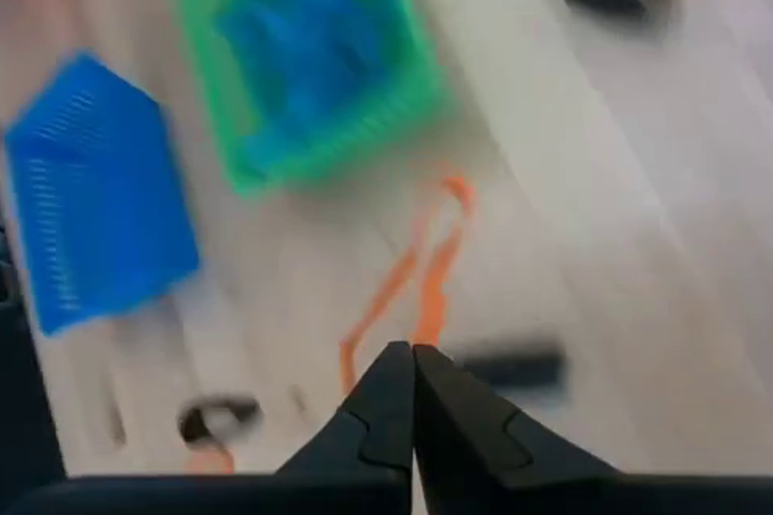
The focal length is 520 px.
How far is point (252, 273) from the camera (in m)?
0.32
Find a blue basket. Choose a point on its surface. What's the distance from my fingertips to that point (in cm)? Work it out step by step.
Where the fingertips would meet: pixel (413, 365), depth ≈ 10.9 cm
Blue basket: pixel (109, 241), depth ≈ 38.8 cm
Forward = object depth − fingertip depth = 38.8 − 10.9 = 27.9 cm
Right of the fingertips ≈ -20.2 cm
Down from the fingertips ≈ -4.5 cm
Total distance = √(forward² + right² + down²) = √(27.9² + (-20.2)² + (-4.5)²) = 34.7 cm
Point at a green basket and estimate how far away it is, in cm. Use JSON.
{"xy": [405, 101], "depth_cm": 21.2}
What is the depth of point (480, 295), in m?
0.24
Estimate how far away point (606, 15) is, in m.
0.21
